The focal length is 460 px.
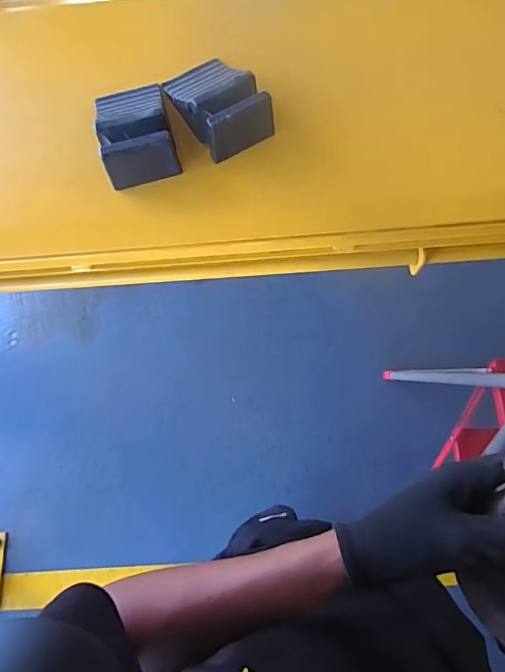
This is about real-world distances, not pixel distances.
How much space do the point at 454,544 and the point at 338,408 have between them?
1.231 meters

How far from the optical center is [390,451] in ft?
4.884

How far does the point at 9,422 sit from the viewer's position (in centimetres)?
155.9

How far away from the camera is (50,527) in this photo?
1460 mm

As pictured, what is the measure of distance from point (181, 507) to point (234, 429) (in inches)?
11.83

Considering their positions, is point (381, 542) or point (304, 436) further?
point (304, 436)

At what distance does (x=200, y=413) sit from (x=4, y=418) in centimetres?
67.1

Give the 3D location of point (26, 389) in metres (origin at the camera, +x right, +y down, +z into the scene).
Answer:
(-0.786, 0.187, 1.588)

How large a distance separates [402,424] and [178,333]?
0.824 meters

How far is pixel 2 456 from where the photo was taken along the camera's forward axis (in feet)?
4.993

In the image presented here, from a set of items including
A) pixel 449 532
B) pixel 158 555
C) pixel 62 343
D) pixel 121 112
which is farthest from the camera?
pixel 62 343

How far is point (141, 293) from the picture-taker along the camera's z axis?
1661 millimetres

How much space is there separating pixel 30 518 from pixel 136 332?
2.260ft

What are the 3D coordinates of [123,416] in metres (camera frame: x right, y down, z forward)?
(-0.442, 0.276, 1.561)

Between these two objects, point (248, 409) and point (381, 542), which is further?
point (248, 409)

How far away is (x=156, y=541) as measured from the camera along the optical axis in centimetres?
145.8

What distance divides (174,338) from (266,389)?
377 mm

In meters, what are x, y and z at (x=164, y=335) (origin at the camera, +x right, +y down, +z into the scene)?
(-0.314, -0.001, 1.637)

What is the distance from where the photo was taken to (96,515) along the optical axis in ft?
4.862

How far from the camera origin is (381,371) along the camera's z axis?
151.9cm

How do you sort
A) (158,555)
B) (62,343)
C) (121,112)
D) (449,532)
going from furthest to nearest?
1. (62,343)
2. (158,555)
3. (121,112)
4. (449,532)

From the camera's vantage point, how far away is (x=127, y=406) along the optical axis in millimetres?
1568

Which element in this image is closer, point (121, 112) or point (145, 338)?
point (121, 112)
